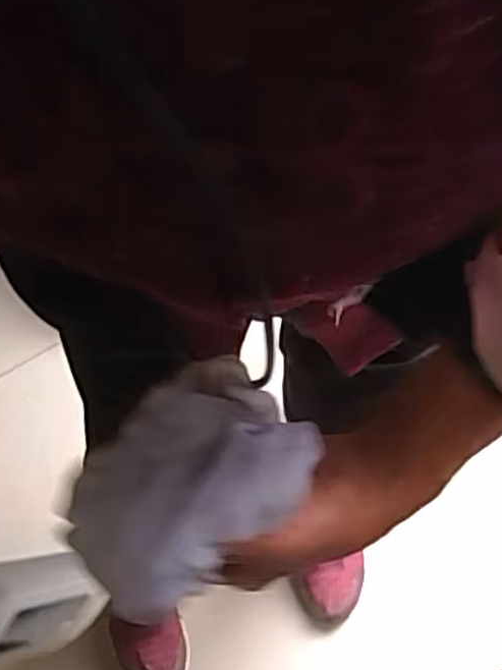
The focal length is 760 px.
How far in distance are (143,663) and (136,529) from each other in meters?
0.739

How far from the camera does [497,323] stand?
0.300 m

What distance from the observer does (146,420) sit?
359mm

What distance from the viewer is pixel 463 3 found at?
166 millimetres

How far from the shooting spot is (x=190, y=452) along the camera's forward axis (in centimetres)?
33.5

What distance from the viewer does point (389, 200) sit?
0.756ft

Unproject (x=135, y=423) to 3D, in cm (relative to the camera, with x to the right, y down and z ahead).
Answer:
(-5.4, 4.2, 36.4)

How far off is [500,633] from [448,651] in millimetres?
80

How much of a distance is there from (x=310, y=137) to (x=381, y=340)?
0.280 metres

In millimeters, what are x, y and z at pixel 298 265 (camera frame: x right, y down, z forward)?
(16, -23, 256)

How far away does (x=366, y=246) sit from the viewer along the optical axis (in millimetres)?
254

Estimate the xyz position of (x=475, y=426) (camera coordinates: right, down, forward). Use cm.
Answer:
(10.0, 4.1, 33.3)

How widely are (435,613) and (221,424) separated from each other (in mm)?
827

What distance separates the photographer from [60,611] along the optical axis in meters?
0.553

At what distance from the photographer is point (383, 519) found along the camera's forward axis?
0.345 metres

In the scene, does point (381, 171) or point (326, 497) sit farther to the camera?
point (326, 497)

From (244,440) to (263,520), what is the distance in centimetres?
4.0

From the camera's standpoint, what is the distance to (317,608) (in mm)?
1027

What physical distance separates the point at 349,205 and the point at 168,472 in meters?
0.153
